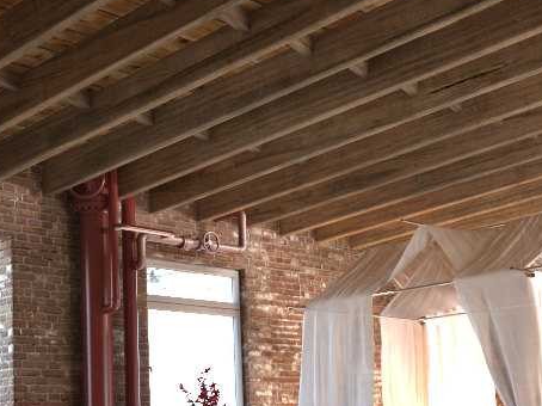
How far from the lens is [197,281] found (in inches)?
405

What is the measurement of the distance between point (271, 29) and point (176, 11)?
0.62m

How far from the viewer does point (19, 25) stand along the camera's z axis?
631 centimetres

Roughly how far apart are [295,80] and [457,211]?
435 cm

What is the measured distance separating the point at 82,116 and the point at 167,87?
93cm

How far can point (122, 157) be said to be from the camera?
8.37 metres

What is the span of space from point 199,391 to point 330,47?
14.0 feet

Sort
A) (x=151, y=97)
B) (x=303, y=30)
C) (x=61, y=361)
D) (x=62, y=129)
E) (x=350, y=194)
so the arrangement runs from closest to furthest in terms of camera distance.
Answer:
1. (x=303, y=30)
2. (x=151, y=97)
3. (x=62, y=129)
4. (x=61, y=361)
5. (x=350, y=194)

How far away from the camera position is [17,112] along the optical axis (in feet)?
24.0

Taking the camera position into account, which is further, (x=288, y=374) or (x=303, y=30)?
(x=288, y=374)

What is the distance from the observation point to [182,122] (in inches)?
312

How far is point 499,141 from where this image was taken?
28.7ft

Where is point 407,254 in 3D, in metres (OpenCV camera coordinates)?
(1.15, 0.44, 8.85)

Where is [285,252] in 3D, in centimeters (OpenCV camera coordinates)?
(16, 53, 1117)

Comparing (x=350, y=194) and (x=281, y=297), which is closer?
(x=350, y=194)

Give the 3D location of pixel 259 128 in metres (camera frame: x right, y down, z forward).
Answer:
(-0.09, -0.56, 8.19)

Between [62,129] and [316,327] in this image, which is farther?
[316,327]

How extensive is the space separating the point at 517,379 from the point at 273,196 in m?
3.00

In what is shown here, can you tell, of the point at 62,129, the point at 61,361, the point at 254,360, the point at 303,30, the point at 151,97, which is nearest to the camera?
the point at 303,30

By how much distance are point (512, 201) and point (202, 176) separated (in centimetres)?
324

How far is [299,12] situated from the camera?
640 centimetres

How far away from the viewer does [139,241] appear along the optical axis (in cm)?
923

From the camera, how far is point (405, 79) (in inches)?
286
